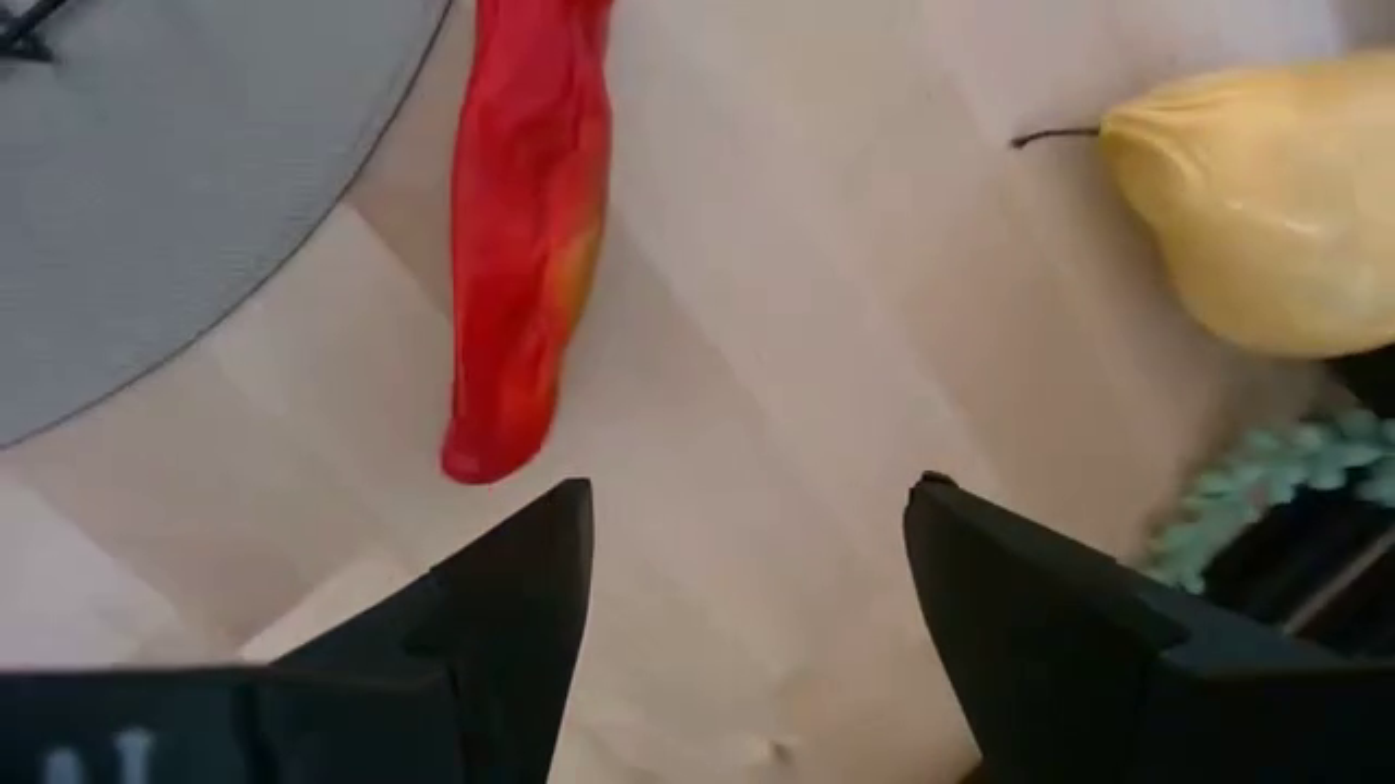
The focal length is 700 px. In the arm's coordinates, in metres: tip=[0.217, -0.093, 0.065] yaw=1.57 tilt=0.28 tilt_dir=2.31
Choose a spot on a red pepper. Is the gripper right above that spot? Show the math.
Red pepper: at (530, 175)
Where the gripper would land: (672, 409)
Gap right in the image ≈ -0.034 m
Gap up in the image ≈ 0.056 m
Image right, in the arm's axes = (cos(yaw), sin(yaw)) = (cos(1.57), sin(1.57)) = (0.001, 1.000)
Image up, in the arm's axes = (-sin(yaw), cos(yaw)) = (-1.000, 0.001)
Move = gap right * image right + gap up * image up = -0.034 * (0.001, 1.000) + 0.056 * (-1.000, 0.001) = (-0.056, -0.034) m
New position = tip + move = (0.217, -0.093) + (-0.056, -0.034) = (0.161, -0.127) m
Distance to move = sqrt((-0.056)^2 + (-0.034)^2) = 0.066 m
Lined up (within 0.02 m)? 0.066 >= 0.02, so no
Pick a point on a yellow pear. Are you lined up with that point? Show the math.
Yellow pear: at (1247, 151)
Where the gripper would land: (672, 409)
Gap right in the image ≈ 0.138 m
Gap up in the image ≈ 0.066 m
Image right, in the arm's axes = (cos(yaw), sin(yaw)) = (cos(1.57), sin(1.57)) = (0.001, 1.000)
Image up, in the arm's axes = (-sin(yaw), cos(yaw)) = (-1.000, 0.001)
Move = gap right * image right + gap up * image up = 0.138 * (0.001, 1.000) + 0.066 * (-1.000, 0.001) = (-0.066, 0.138) m
New position = tip + move = (0.217, -0.093) + (-0.066, 0.138) = (0.151, 0.045) m
Distance to move = sqrt((-0.066)^2 + 0.138^2) = 0.153 m
Lined up (within 0.02 m)? 0.153 >= 0.02, so no
